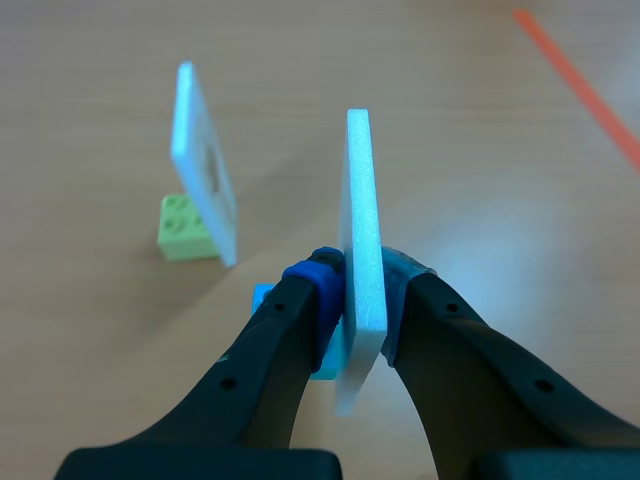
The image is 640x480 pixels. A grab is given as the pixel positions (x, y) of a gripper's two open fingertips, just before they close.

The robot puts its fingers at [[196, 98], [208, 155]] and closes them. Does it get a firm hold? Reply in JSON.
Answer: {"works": false, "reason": "finger_hits_object"}

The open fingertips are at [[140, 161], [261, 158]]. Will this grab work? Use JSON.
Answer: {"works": true}

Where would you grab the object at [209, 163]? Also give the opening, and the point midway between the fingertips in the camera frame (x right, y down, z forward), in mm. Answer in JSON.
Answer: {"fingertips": [[167, 162], [234, 157]], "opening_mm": 31, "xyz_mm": [-57, -41, 183]}

